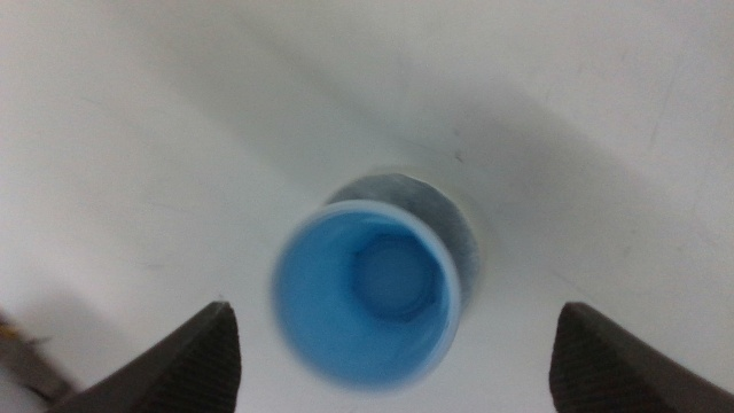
Q1. How far is it, along the gripper's heading, from the fingertips to the cup at (369, 290)?
A1. Ignoring sideways offset, the cup at (369, 290) is ahead of the fingertips along the gripper's axis by 12.2 centimetres.

Q2. lateral offset of the cup at (369, 290) from the end effector's fingertips.
A2. The lateral offset of the cup at (369, 290) from the gripper fingertips is 0.4 centimetres left.

